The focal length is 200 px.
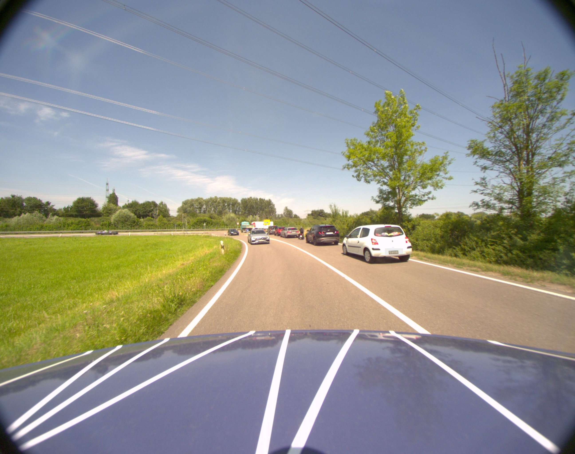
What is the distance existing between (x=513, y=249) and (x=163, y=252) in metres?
23.0

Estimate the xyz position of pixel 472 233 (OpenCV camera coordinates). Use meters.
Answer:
(8.75, 0.18, 9.60)

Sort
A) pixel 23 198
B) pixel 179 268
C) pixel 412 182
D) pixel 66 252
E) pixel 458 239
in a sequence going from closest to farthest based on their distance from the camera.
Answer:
pixel 458 239
pixel 179 268
pixel 412 182
pixel 66 252
pixel 23 198

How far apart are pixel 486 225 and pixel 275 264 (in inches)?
388

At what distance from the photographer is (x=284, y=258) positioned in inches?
421

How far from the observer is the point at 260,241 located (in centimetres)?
1895

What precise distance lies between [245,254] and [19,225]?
81123 mm

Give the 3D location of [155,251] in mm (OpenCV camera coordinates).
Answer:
(-13685, 2295, 20744)

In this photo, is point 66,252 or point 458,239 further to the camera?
point 66,252

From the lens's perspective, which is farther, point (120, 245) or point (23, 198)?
point (23, 198)

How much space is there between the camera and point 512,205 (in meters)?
7.61

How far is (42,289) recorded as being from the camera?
8.35 metres

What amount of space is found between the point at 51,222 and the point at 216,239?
6380 cm

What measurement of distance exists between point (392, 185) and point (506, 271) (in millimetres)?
6742

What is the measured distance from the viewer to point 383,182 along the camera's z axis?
1455 cm

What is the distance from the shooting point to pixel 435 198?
45.6ft

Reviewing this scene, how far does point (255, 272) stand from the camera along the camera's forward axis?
768 centimetres

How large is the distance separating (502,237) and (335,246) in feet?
30.2

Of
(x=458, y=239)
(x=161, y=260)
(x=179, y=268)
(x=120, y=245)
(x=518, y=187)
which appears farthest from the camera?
(x=120, y=245)

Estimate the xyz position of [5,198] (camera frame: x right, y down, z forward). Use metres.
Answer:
(-103.55, -11.41, 73.92)

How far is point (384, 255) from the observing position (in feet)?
24.0

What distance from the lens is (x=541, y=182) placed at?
25.4ft

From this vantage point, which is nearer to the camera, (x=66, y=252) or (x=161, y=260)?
(x=161, y=260)
